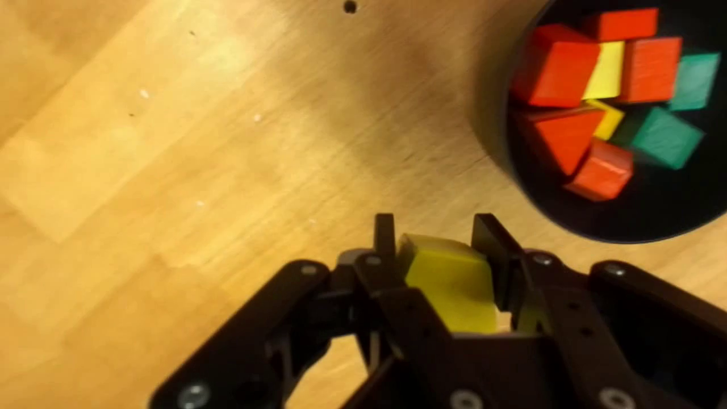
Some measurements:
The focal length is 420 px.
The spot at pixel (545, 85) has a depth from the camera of 0.257 m.
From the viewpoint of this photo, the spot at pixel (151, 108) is 0.311 m away.
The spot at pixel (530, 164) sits 0.288 m from the camera.
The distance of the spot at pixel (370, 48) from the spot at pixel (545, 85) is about 0.119 m.
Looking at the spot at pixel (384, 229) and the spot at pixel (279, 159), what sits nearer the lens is the spot at pixel (384, 229).
